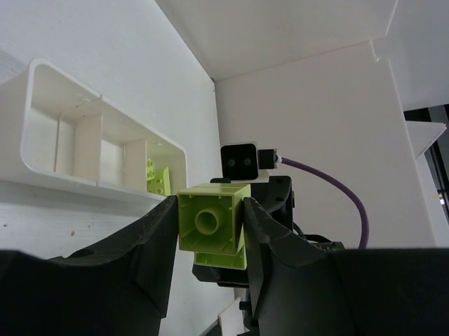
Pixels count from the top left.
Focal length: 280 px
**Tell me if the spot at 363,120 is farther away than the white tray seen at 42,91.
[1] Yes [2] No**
[1] Yes

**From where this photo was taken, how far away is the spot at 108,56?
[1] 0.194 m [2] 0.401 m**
[2] 0.401 m

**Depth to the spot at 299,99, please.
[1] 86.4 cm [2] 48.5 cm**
[1] 86.4 cm

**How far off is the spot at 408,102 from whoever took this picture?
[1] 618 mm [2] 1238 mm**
[2] 1238 mm

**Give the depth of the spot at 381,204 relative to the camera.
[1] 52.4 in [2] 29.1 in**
[2] 29.1 in

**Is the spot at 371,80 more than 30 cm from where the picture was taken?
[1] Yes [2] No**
[1] Yes

